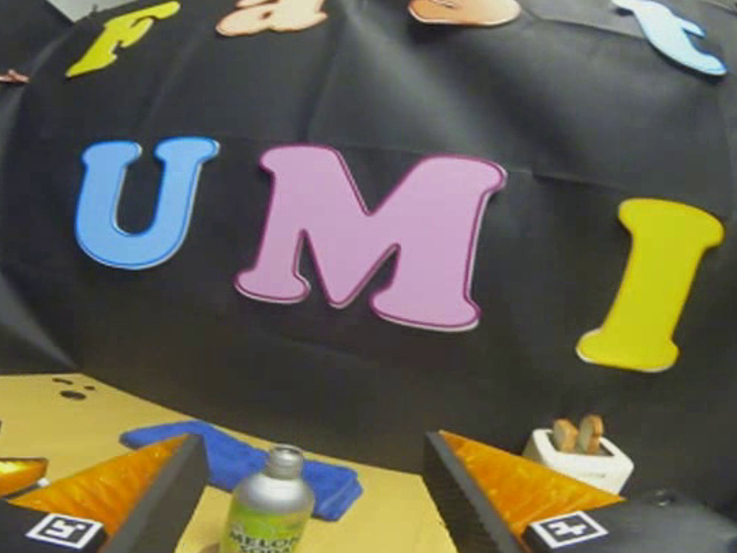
For my depth test, please say which of point (x=26, y=549) and point (x=474, y=104) is the farther object.
point (x=474, y=104)
For my depth test, please say which of point (x=180, y=411) and point (x=662, y=271) is the farther object.
point (x=180, y=411)
For my depth test, please say which of point (x=457, y=230) and point (x=273, y=27) is the farther object.
point (x=273, y=27)
Point (x=396, y=45) — depth? (in inches) Just the number.
28.4
From point (x=662, y=271), how far is point (x=396, y=45)? (in inches) Just the number.
24.1
How far is point (x=457, y=230) located from point (x=474, y=104)? (in inches) Just the number.
9.8
